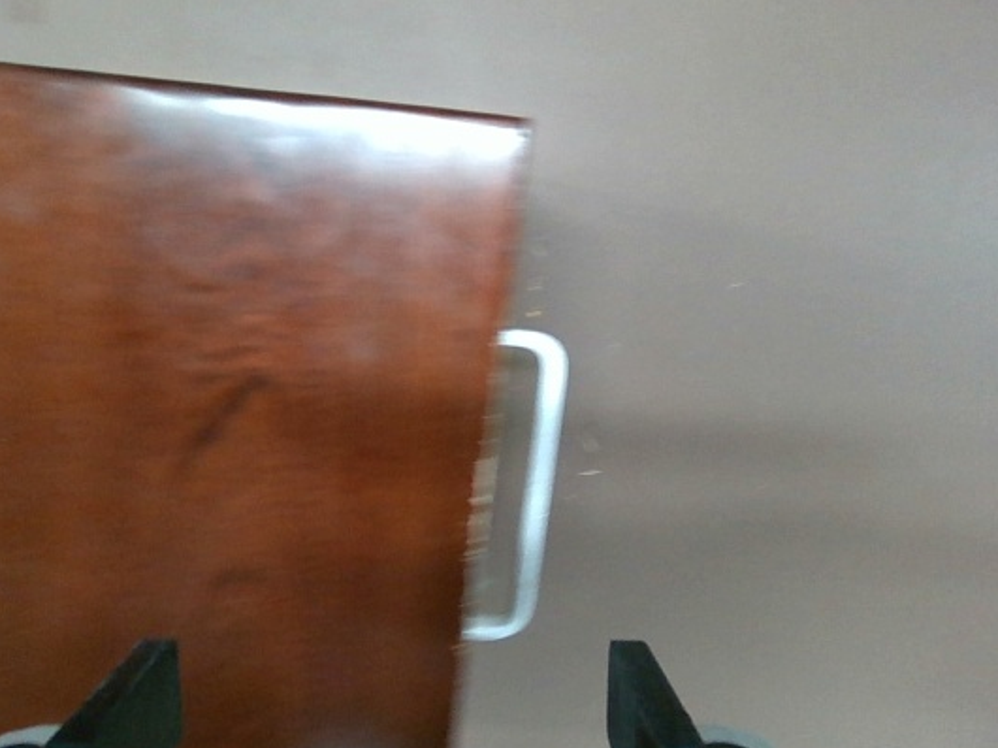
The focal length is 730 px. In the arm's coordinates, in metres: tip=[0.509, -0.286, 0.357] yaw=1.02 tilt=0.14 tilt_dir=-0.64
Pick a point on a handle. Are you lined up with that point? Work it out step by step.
Handle: pixel (543, 347)
Where the gripper would land: (418, 455)
Gap right in the picture ≈ 0.080 m
Gap up in the picture ≈ 0.006 m
Picture right, in the arm's axes = (cos(yaw), sin(yaw)) = (cos(1.02), sin(1.02)) = (0.523, 0.852)
Picture up, in the arm's axes = (-sin(yaw), cos(yaw)) = (-0.852, 0.523)
Move = gap right × picture right + gap up × picture up = 0.080 × (0.523, 0.852) + 0.006 × (-0.852, 0.523) = (0.037, 0.071) m
Target = tip + move = (0.509, -0.286) + (0.037, 0.071) = (0.546, -0.215) m
Distance to move = √(0.037² + 0.071²) = 0.080 m
Lined up (within 0.02 m)? 0.080 ≥ 0.02, so no
